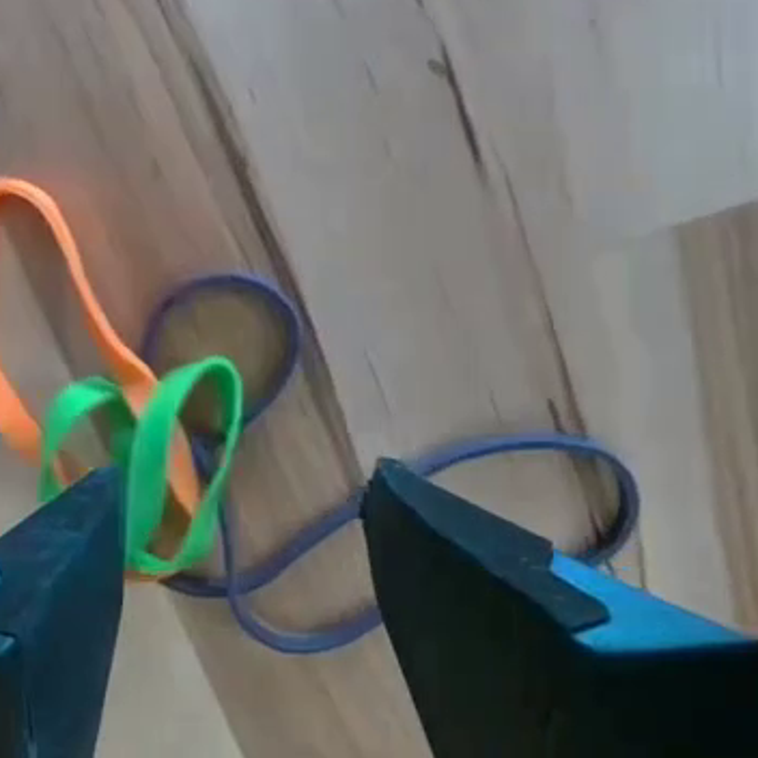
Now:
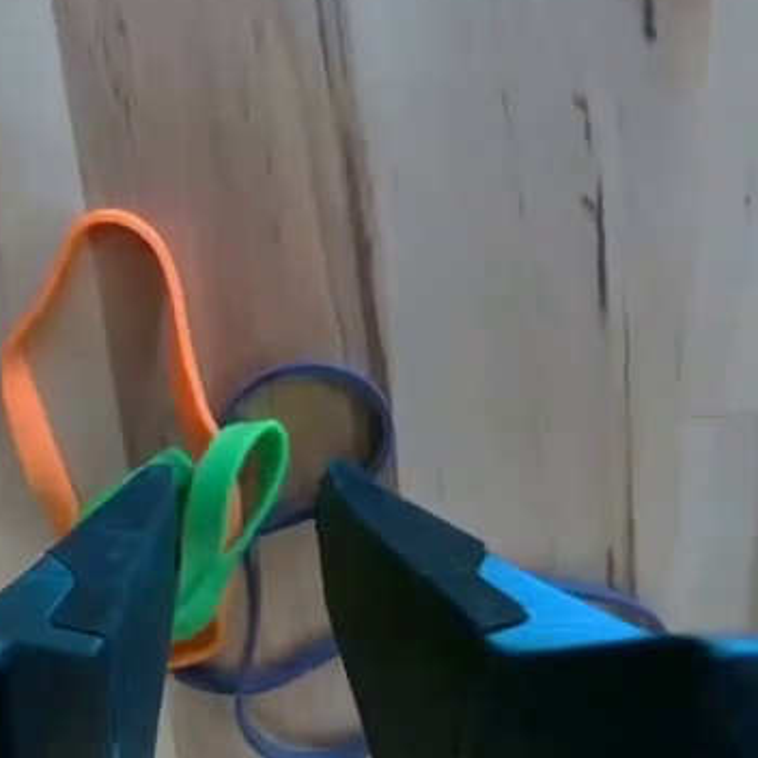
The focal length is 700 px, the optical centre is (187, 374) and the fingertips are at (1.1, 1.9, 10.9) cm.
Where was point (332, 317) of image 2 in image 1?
[226, 231]
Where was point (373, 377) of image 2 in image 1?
[278, 278]
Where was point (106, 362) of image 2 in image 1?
[36, 313]
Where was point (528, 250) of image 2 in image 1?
[391, 125]
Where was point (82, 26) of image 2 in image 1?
out of view
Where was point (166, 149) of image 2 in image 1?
[37, 113]
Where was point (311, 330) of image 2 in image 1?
[209, 246]
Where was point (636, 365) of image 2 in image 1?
[526, 209]
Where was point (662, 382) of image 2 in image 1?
[556, 219]
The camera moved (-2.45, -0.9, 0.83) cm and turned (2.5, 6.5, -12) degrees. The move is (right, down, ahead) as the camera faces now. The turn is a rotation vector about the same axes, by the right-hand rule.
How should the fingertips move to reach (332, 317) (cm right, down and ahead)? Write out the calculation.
In image 1: (226, 231)
Lens distortion: small
With the camera's turn undone = (226, 231) rotated by (-2.5, -6.5, 12) degrees = (173, 265)
Disparity in x = 173 - 332 = -159 px
Pixels from centre = 173 - 187 = -14 px
Depth = (focal length · move right - pixels from centre · move ahead) / disparity = (700 · (-2.45) - (-14) · 0.83) / (-159) = (-1715 - (-11.62)) / (-159) = -1703.38 / (-159) = 10.7 cm
Right of the camera = (x - centre x) · depth / focal length = (332 - 187) · 10.7 / 700 = 2.2 cm
Down from the camera = (y - centre y) · depth / focal length = (317 - 374) · 10.7 / 700 = -0.9 cm
From the fingertips = (right, down, depth) - fingertips = (2.2, -0.9, 10.7) - (1.1, 1.9, 10.9) = (1.1, -2.8, -0.2) cm
Between the fingers? no
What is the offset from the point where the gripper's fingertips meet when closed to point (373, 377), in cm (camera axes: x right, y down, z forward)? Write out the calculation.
In image 1: (278, 278)
Lens distortion: small
With the camera's turn undone = (278, 278) rotated by (-2.5, -6.5, 12) degrees = (213, 322)
Disparity in x = 213 - 373 = -160 px
Pixels from centre = 213 - 187 = 26 px
Depth = (focal length · move right - pixels from centre · move ahead) / disparity = (700 · (-2.45) - 26 · 0.83) / (-160) = (-1715 - 21.58) / (-160) = -1736.58 / (-160) = 10.9 cm
Right of the camera = (x - centre x) · depth / focal length = (373 - 187) · 10.9 / 700 = 2.9 cm
Down from the camera = (y - centre y) · depth / focal length = (377 - 374) · 10.9 / 700 = 0.0 cm
From the fingertips = (right, down, depth) - fingertips = (2.9, 0.0, 10.9) - (1.1, 1.9, 10.9) = (1.8, -1.9, 0.0) cm
Between the fingers? maybe
